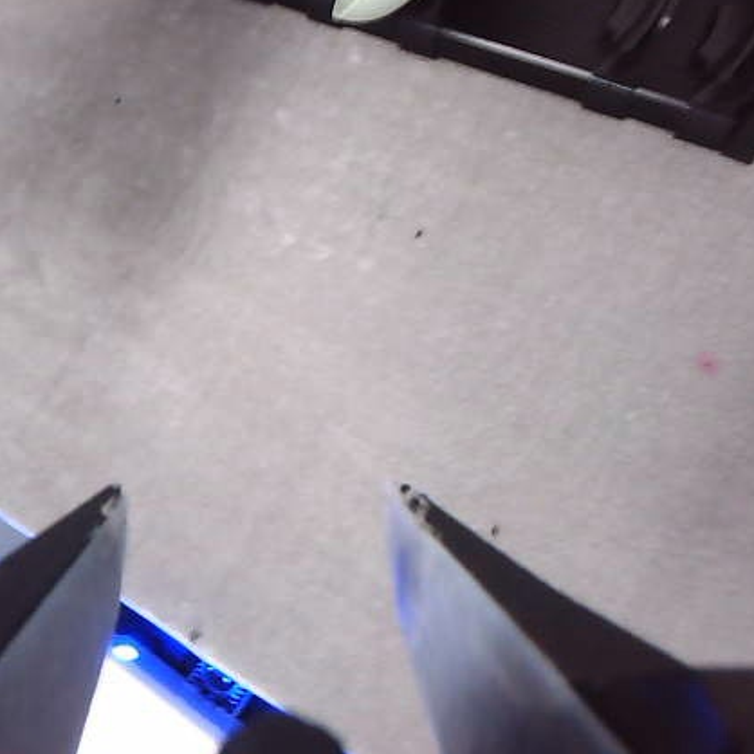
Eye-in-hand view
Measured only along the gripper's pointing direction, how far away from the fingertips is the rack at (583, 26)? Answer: Close to 38.2 centimeters.
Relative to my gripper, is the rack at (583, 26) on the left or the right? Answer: Confirmed: right.
